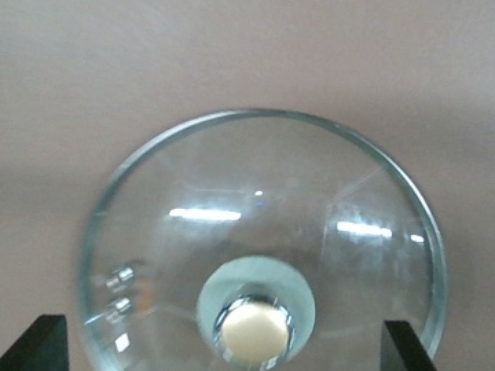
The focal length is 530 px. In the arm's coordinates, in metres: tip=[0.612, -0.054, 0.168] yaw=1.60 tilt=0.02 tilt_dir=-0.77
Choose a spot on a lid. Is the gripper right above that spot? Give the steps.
Lid: pixel (268, 212)
Going straight down, the gripper lands at: (247, 214)
Error right in the picture ~ 0.014 m
Error up in the picture ~ 0.002 m
Picture right, in the arm's axes = (cos(yaw), sin(yaw)) = (cos(1.60), sin(1.60)) = (-0.029, 1.000)
Picture up, in the arm's axes = (-sin(yaw), cos(yaw)) = (-1.000, -0.029)
Move = error right * picture right + error up * picture up = 0.014 * (-0.029, 1.000) + 0.002 * (-1.000, -0.029) = (-0.002, 0.014) m
Target = tip + move = (0.612, -0.054) + (-0.002, 0.014) = (0.610, -0.040) m
Length of the move = sqrt((-0.002)**2 + 0.014**2) = 0.014 m
Lined up (within 0.02 m)? 0.014 < 0.02, so yes
